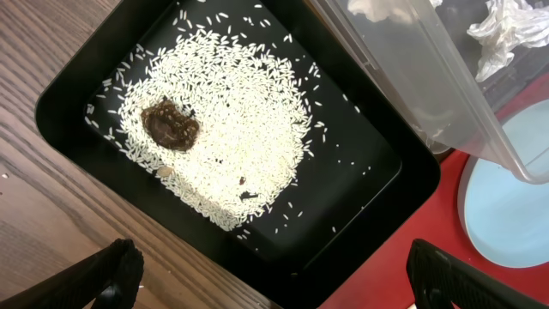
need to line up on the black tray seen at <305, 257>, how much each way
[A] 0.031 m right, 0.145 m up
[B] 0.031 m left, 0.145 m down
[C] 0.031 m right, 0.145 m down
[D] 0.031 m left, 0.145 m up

C

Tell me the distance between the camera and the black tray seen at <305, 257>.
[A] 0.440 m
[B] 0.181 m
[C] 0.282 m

C

